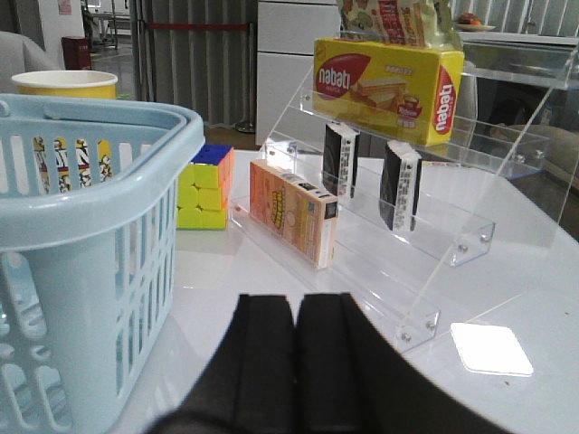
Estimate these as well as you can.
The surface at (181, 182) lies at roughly 55 cm from the camera.
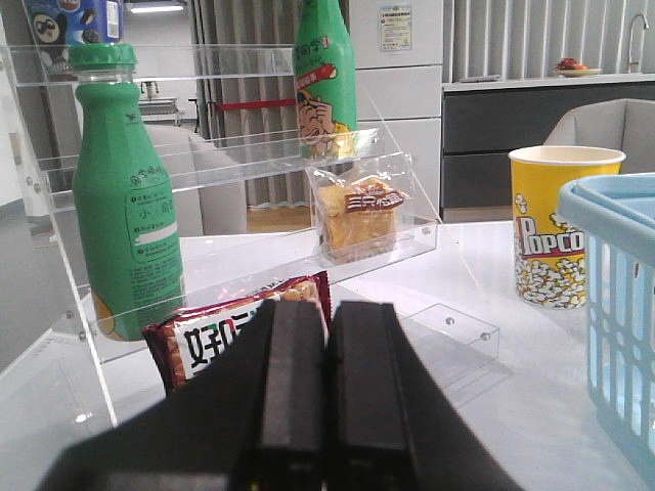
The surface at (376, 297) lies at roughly 65 cm from the camera.
